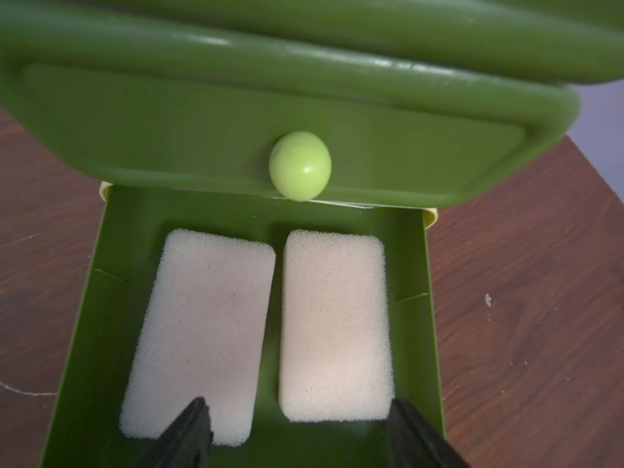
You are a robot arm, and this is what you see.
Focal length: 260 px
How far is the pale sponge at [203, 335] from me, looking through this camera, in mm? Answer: I'd estimate 144 millimetres.
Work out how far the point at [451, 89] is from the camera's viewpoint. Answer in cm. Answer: It's roughly 7.9 centimetres from the lens.
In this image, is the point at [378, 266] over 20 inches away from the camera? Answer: no
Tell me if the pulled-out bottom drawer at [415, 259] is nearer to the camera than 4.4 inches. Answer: no
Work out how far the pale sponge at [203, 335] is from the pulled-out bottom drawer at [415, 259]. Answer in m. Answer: Best guess: 0.143 metres.
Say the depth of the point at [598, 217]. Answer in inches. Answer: Around 12.0 inches.
